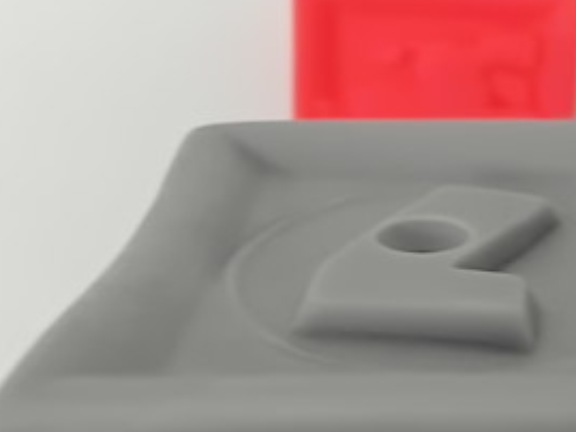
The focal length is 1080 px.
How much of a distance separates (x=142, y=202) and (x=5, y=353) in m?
0.06

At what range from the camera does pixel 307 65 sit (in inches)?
7.95

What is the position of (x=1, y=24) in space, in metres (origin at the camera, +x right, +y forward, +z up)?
(-0.065, 0.262, 0.045)

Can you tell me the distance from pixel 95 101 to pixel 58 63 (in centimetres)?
1.2

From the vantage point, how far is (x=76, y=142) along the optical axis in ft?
0.89

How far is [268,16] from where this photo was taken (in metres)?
0.25

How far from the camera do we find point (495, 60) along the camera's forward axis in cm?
19.6

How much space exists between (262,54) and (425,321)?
0.607ft

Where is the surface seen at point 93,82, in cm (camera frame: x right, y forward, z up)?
(-4.5, 26.4, 3.2)

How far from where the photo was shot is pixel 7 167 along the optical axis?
0.28 m

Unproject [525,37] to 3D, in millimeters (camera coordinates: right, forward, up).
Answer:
(43, 193, 32)

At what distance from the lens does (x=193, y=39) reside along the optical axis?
25.7cm

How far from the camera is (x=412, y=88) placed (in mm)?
200

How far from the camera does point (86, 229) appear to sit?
0.915 ft

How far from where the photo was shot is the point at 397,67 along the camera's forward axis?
199 mm
